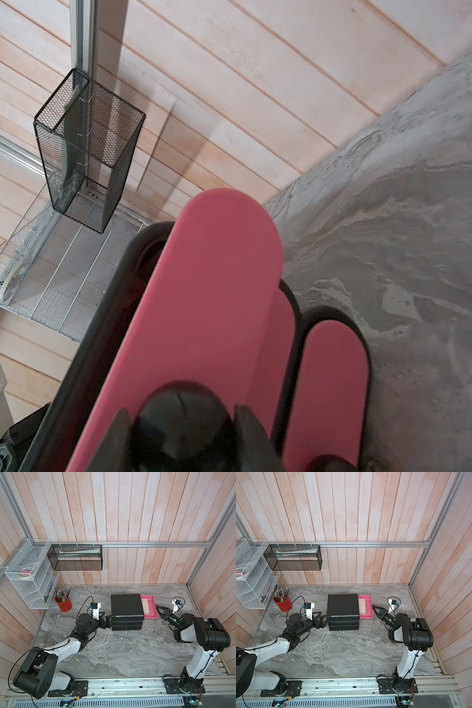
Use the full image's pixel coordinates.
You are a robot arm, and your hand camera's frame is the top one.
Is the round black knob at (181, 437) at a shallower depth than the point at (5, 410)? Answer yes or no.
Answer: yes
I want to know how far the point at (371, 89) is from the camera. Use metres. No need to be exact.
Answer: Its depth is about 0.42 metres.
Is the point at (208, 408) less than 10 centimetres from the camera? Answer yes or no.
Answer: yes
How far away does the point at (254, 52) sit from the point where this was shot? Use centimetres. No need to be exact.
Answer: 43 centimetres from the camera.
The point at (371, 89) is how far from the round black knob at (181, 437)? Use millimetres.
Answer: Best guess: 441 millimetres.
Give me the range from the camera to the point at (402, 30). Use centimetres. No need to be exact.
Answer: 36 centimetres, roughly.
